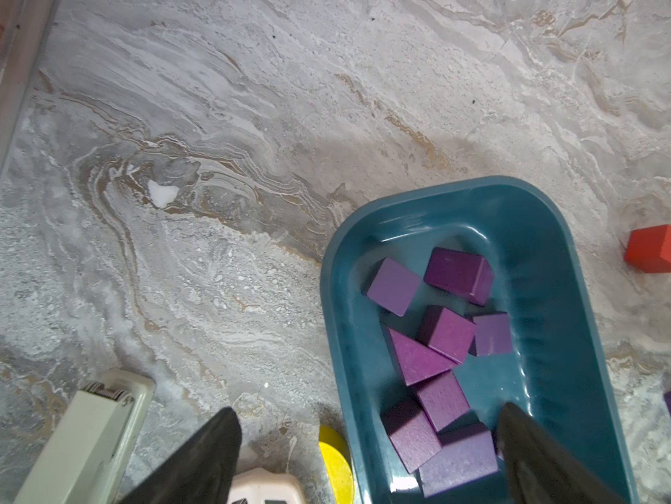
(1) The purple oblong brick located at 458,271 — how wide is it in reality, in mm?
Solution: Probably around 32 millimetres.
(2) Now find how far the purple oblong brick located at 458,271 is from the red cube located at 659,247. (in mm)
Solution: 175 millimetres
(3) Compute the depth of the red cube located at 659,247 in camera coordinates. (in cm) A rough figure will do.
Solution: Depth: 23 centimetres.
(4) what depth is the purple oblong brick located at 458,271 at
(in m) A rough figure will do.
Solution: Estimated at 0.22 metres.
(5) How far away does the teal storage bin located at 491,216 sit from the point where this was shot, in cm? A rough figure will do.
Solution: Estimated at 22 centimetres.
